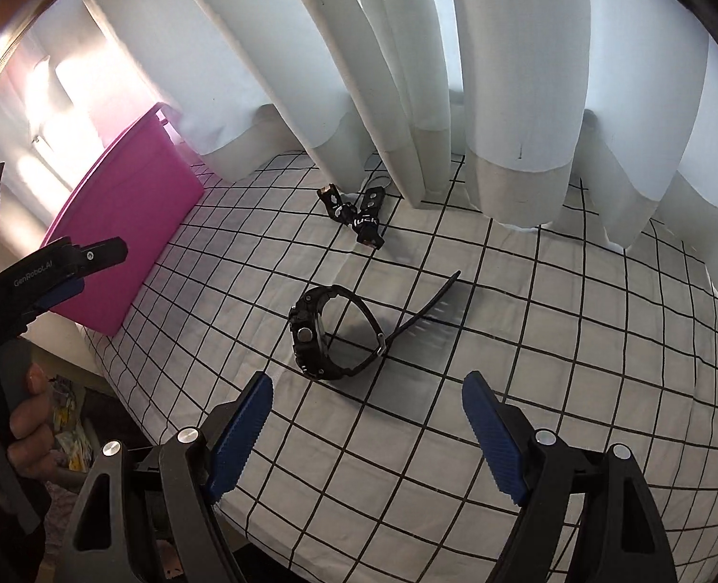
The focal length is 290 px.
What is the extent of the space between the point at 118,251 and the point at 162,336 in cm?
19.4

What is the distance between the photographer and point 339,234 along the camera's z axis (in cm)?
28.7

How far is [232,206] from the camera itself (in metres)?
0.380

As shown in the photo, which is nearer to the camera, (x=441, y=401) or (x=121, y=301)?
(x=441, y=401)

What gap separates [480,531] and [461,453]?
0.063 metres

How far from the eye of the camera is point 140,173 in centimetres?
30.8

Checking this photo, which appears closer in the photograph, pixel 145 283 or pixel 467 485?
pixel 467 485

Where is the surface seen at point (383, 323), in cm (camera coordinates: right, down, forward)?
(1.9, 2.5, 23.0)

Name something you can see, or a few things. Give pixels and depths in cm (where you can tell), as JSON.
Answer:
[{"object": "white curtains", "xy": [509, 101], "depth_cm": 13.7}, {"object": "black plastic wristwatch", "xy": [335, 332], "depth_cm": 23.8}, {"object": "black printed strap bracelet", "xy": [357, 215]}, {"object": "white grid-checked sheet", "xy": [533, 363], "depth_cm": 17.9}]

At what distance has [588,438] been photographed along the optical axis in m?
0.138

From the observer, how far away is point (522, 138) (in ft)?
0.511

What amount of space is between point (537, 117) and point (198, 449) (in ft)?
0.774

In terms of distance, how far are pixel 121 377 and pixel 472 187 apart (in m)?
0.491

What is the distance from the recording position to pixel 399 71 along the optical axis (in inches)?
7.04

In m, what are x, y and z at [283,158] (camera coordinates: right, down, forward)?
(-0.116, -0.202, 0.403)

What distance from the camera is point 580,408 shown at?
0.151 m

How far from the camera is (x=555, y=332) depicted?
18.3 cm

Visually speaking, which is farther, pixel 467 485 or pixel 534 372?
pixel 534 372
